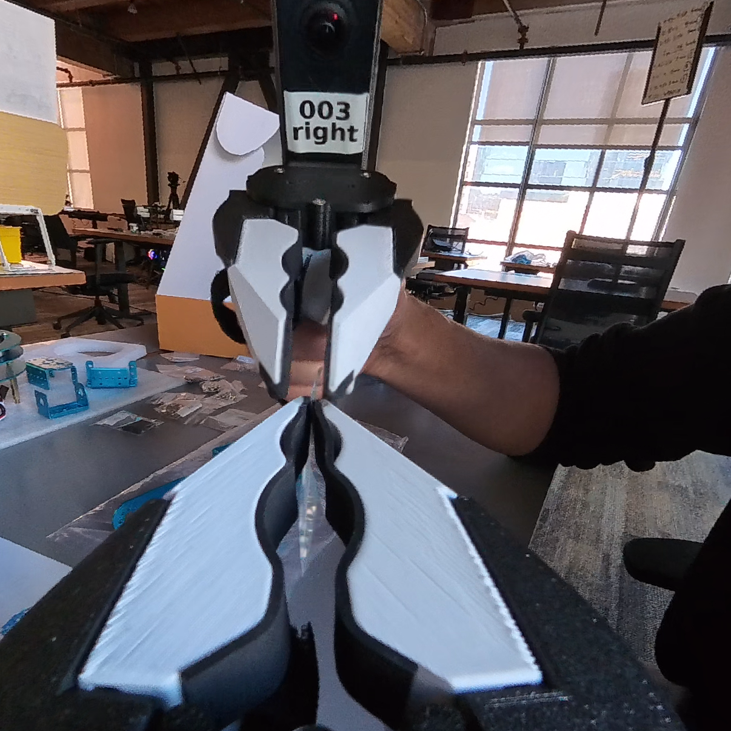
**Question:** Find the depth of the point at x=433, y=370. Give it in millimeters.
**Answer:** 413 mm

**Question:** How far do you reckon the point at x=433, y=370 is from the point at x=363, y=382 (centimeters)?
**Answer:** 30.8 cm

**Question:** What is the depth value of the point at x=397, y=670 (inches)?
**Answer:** 2.4 in

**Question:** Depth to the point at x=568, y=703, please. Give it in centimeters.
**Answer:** 5.7 cm

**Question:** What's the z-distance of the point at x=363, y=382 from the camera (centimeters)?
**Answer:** 71.4 cm

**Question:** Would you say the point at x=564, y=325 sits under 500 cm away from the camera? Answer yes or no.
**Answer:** yes

